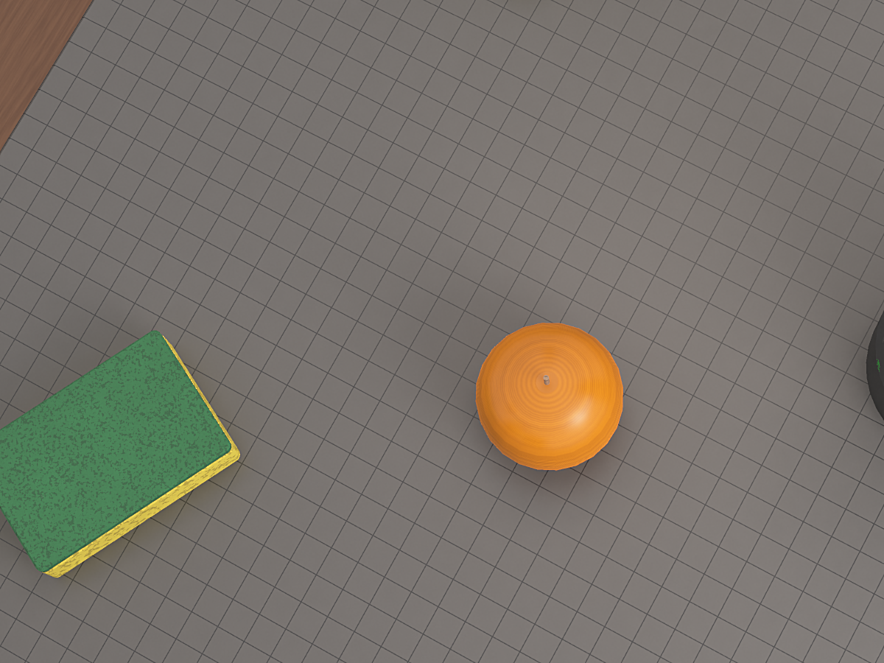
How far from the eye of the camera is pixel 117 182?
1.049 metres

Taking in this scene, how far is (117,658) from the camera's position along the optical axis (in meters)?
0.995

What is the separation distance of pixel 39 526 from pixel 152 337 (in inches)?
4.04

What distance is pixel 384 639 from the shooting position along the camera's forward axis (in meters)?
0.986

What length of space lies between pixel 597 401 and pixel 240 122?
0.240m

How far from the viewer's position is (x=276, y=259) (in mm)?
1033

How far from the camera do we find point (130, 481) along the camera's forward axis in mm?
984

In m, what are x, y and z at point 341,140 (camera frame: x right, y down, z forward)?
(-0.050, -0.094, 1.044)

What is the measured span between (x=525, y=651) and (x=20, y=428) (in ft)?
0.849

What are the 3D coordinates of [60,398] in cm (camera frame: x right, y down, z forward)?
(-18.0, 3.2, 99.6)

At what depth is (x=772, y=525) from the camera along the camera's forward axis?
98.2cm

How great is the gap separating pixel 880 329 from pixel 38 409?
0.391 m

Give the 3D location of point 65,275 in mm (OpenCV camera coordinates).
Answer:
(-186, -27, 1040)

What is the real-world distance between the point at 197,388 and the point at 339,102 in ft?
0.531

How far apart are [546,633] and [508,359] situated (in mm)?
132

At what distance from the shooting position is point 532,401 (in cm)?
94.3

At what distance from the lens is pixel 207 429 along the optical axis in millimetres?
987

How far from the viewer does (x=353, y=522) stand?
100.0 cm
